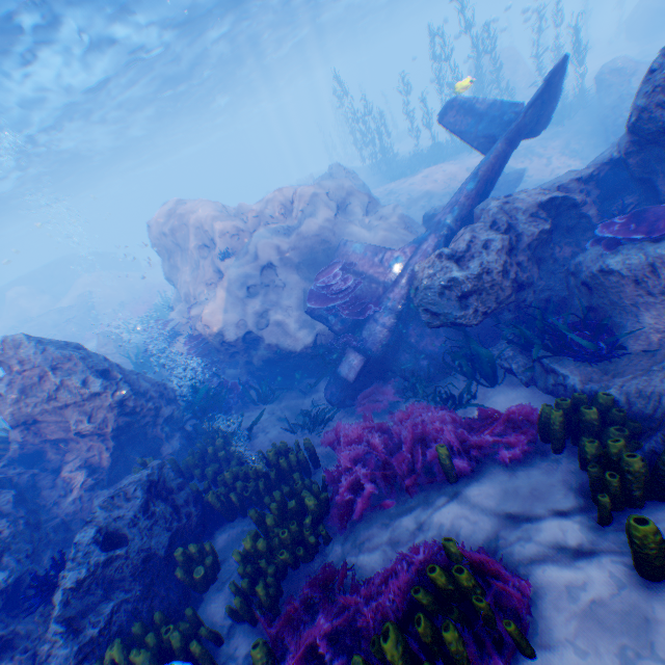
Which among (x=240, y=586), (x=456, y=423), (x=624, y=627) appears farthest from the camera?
(x=456, y=423)

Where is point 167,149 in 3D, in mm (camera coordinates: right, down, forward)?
(-24379, -27147, 49219)

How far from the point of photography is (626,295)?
5348mm

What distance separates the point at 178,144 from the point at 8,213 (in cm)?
2387

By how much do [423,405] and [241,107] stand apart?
182ft

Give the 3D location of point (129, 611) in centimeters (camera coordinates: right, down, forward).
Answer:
(-248, 341, 406)

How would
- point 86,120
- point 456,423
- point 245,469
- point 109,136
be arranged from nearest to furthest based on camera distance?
point 456,423 → point 245,469 → point 86,120 → point 109,136

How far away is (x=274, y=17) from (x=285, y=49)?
32.8 feet

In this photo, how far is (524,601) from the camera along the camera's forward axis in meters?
2.82

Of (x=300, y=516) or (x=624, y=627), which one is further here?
(x=300, y=516)

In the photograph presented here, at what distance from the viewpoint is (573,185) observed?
23.0 feet

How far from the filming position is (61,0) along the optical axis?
11719 millimetres

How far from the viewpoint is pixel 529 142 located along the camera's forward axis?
18.7 meters

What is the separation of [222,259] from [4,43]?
36.5 ft

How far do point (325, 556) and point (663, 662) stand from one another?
3304mm

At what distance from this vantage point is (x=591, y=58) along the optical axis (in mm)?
31219

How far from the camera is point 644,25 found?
85.4ft

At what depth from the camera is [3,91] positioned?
1507cm

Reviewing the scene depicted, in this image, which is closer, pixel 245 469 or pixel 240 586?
pixel 240 586

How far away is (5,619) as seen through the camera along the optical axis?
4801mm

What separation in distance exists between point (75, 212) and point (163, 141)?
108 ft

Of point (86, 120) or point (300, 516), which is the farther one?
point (86, 120)

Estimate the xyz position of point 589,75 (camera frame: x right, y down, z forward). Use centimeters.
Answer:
(1998, -1998, 2583)
